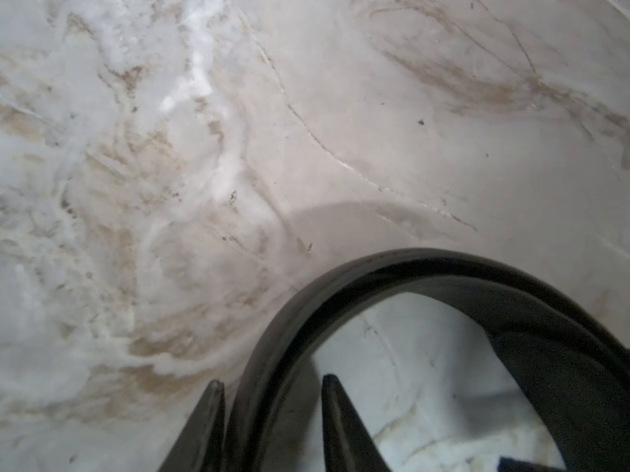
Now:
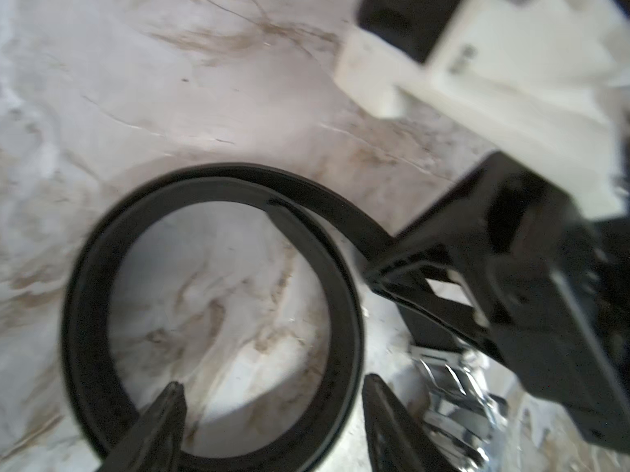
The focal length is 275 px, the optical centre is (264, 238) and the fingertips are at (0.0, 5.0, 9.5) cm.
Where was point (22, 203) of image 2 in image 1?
[177, 226]
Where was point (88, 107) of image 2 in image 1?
[292, 122]
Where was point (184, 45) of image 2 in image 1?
[426, 77]
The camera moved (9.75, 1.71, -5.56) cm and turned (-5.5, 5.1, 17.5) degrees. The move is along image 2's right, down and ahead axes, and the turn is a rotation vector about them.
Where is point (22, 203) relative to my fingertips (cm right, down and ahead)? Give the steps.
Match in image 1: (177, 226)
Lens distortion: small
With the camera's turn undone = (177, 226) rotated by (5.5, -5.1, -17.5) degrees = (145, 231)
Shift in x = 145 − 22 = 123 px
Pixels from centre = 145 − 264 = -119 px
Depth = (focal length × move right − pixels from centre × move ahead) / shift = (275 × 9.75 − (-119) × (-5.56)) / 123 = (2681.25 − 661.64) / 123 = 2019.61 / 123 = 16.4 cm
Right of the camera = (x − centre x) × depth / focal length = (22 − 264) × 16.4 / 275 = -14.4 cm
Down from the camera = (y − centre y) × depth / focal length = (203 − 238) × 16.4 / 275 = -2.1 cm
From the fingertips = (right, down, depth) − fingertips = (-14.4, -2.1, 16.4) − (0.0, 5.0, 9.5) = (-14.4, -7.1, 6.9) cm
Would closing now pinch that exact spot? no
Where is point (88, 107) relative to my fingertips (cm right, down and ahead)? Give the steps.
Match in image 1: (292, 122)
Lens distortion: small
With the camera's turn undone = (292, 122) rotated by (5.5, -5.1, -17.5) degrees = (227, 90)
Shift in x = 227 − 88 = 139 px
Pixels from centre = 227 − 264 = -37 px
Depth = (focal length × move right − pixels from centre × move ahead) / shift = (275 × 9.75 − (-37) × (-5.56)) / 139 = (2681.25 − 205.72) / 139 = 2475.53 / 139 = 17.8 cm
Right of the camera ≈ -11.4 cm
Down from the camera ≈ -8.0 cm
From the fingertips = (right, down, depth) − fingertips = (-11.4, -8.0, 17.8) − (0.0, 5.0, 9.5) = (-11.4, -13.0, 8.3) cm
Would closing now pinch that exact spot? no
